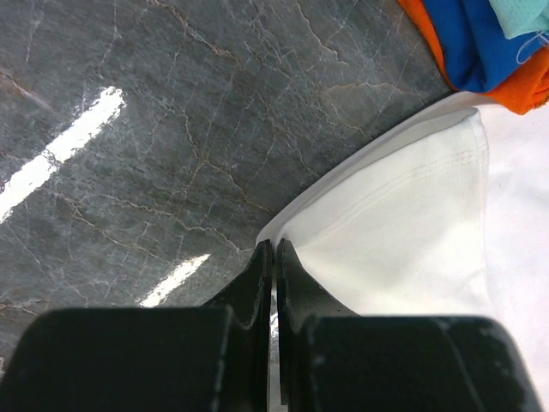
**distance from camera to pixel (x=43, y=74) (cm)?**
approximately 11.8 cm

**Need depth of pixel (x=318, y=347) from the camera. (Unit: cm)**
approximately 3.2 cm

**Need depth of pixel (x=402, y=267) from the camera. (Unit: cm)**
approximately 18.8 cm

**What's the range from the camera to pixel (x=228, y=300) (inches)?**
approximately 3.3 in

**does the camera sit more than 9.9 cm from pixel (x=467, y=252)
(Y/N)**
Y

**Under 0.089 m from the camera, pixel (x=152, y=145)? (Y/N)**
N

